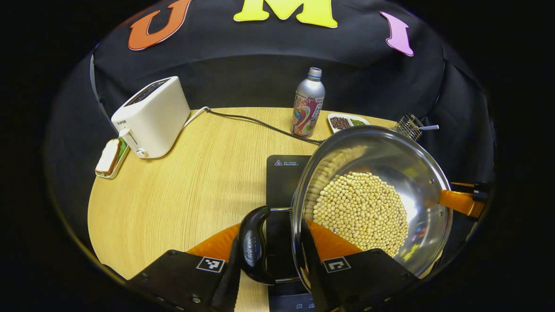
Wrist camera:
- the black handle seen at <255, 244> distance to camera: 3.6 inches
- depth reading for the round wooden table seen at <190, 191>: 9.7 inches
- the white toaster seen at <152, 117> camera range: 8.7 inches
- estimated 3D distance, the spot at pixel <374, 173> to the round wooden table seen at <190, 191>: 12.5 inches
- distance from camera to the spot at pixel <384, 158>: 7.2 inches
